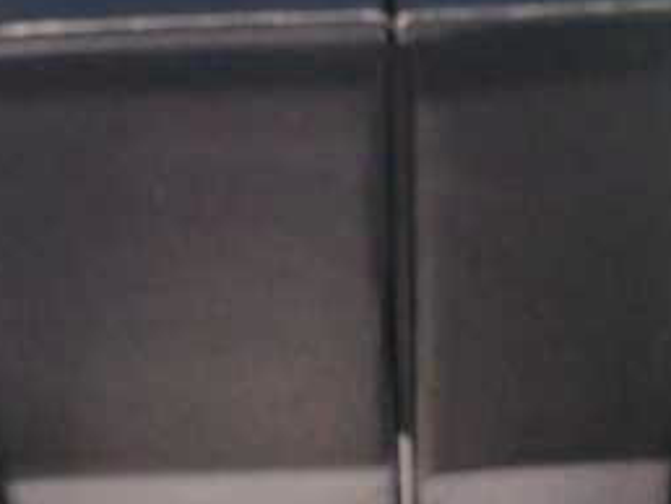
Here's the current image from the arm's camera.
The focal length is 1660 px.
[request] What's the depth to the box at (308, 206) (cm)?
[reply] 10.7 cm
[request] how far away is the point at (284, 79) from the camera in this shot
Give it in cm.
[reply] 10.1 cm
[request] From the camera's point of view, which is nearer: the point at (209, 68) or the point at (245, 502)?
[reply] The point at (209, 68)
[request] How far is the point at (466, 461) from me, looking through this camera (cm)?
[reply] 12.4 cm
[request] What's the distance from my viewpoint to the point at (113, 261) (cm)?
[reply] 11.0 cm
